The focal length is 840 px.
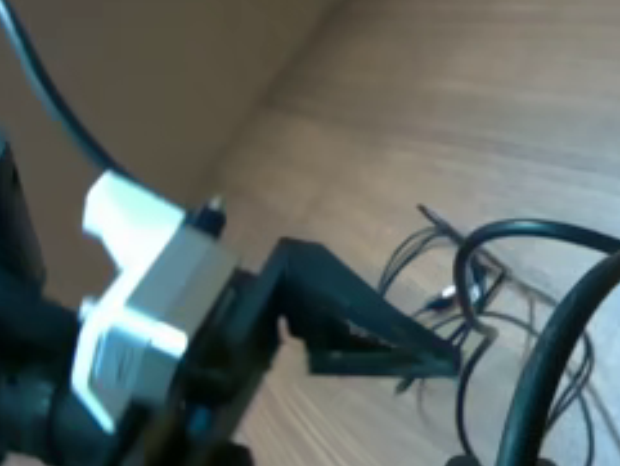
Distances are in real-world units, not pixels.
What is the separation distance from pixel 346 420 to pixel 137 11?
0.56 meters

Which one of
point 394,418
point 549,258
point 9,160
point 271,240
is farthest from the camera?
point 271,240

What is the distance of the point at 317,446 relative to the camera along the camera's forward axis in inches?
26.34

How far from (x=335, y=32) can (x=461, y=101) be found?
1.055 feet

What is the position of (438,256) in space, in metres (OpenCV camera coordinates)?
(0.105, 0.019, 0.675)

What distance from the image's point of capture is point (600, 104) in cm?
62.0

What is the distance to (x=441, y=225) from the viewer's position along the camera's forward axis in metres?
0.69

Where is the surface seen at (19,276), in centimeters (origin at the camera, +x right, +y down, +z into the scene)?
(-9.8, 1.5, 32.2)

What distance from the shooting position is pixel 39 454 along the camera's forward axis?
322 millimetres

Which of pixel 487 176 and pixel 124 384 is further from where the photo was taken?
pixel 487 176

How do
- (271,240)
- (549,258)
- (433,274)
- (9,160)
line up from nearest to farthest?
(9,160), (549,258), (433,274), (271,240)

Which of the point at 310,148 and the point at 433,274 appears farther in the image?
the point at 310,148

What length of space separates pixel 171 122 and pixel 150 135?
0.091 ft

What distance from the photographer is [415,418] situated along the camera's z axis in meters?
0.60

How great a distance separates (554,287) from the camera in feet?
1.85

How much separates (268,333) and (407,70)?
0.58 metres

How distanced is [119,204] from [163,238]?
0.02m

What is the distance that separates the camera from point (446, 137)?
75.1 centimetres

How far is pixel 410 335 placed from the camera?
32.5 cm

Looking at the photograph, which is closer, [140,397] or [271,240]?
[140,397]

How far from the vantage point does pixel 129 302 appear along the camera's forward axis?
25.4cm

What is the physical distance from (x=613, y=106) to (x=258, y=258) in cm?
41.0

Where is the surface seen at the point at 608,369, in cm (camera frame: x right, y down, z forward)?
(18.5, 8.6, 49.8)
